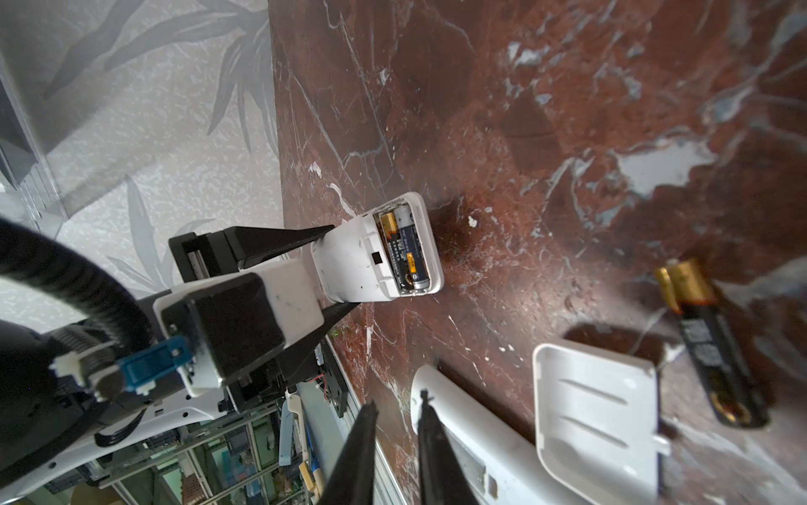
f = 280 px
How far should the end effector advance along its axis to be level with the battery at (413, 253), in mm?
Something like 75 millimetres.
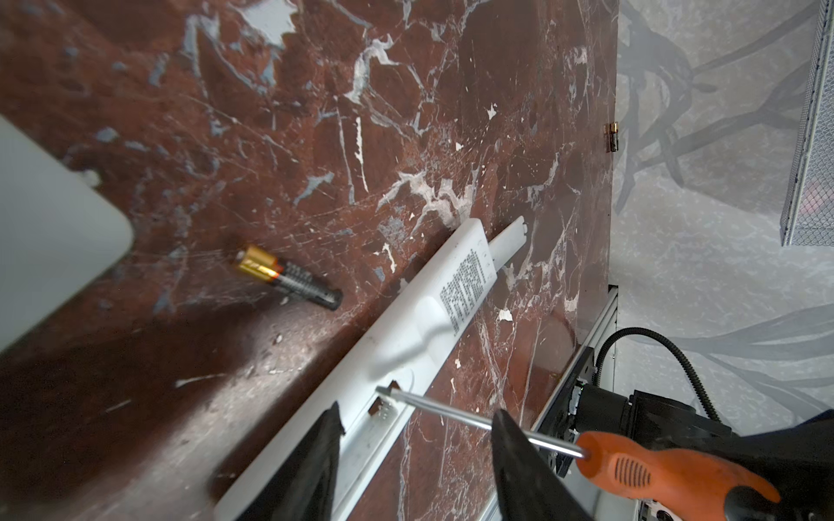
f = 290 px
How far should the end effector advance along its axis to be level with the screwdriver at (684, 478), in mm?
Something like 11 millimetres.
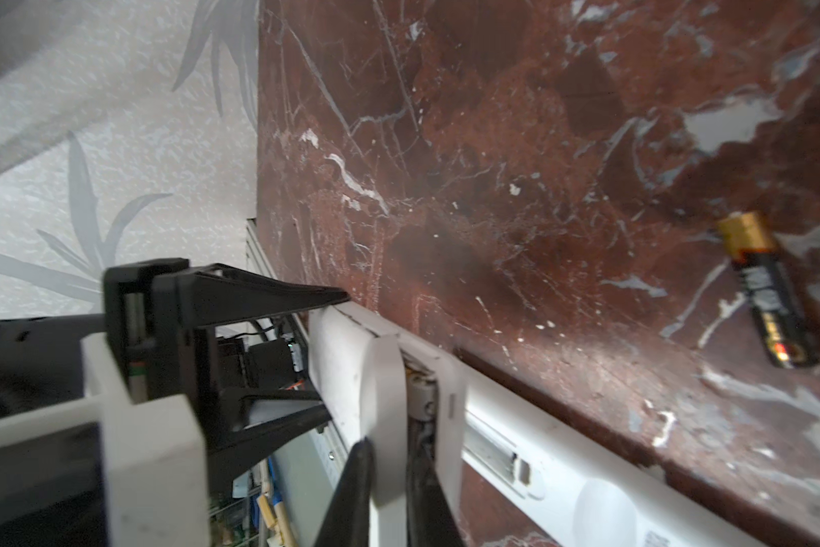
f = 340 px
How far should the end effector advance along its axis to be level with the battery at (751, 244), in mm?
Something like 30 millimetres.
